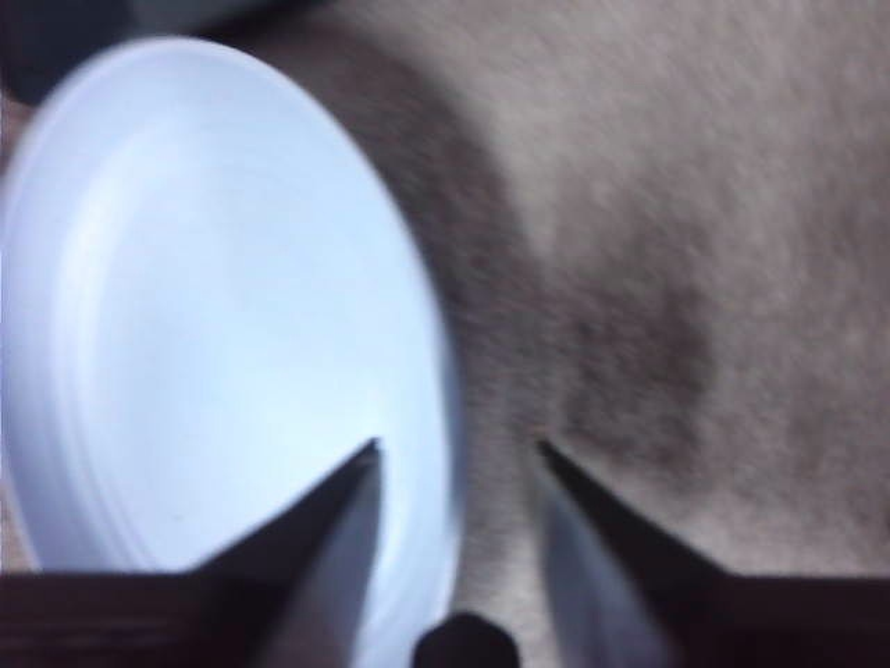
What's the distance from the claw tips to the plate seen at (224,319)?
approximately 96 millimetres
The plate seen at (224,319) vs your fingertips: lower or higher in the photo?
higher
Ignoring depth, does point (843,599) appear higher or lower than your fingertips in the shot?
lower
